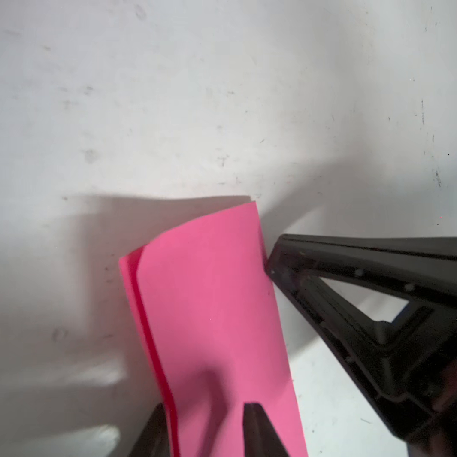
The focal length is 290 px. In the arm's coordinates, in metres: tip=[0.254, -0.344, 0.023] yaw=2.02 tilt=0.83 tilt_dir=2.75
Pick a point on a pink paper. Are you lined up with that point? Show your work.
Pink paper: pixel (199, 286)
Where the gripper would land if it went straight down: (196, 406)
Gap right in the image: about 0.001 m
Gap up in the image: about 0.039 m
Image right, in the arm's axes = (cos(yaw), sin(yaw)) = (cos(2.02), sin(2.02)) = (-0.434, 0.901)
Image up, in the arm's axes = (-sin(yaw), cos(yaw)) = (-0.901, -0.434)
Move = gap right * image right + gap up * image up = 0.001 * (-0.434, 0.901) + 0.039 * (-0.901, -0.434) = (-0.036, -0.016) m
New position = tip + move = (0.254, -0.344) + (-0.036, -0.016) = (0.218, -0.360) m
Length of the move = sqrt((-0.036)^2 + (-0.016)^2) = 0.039 m
Lined up (within 0.02 m)? 0.039 >= 0.02, so no
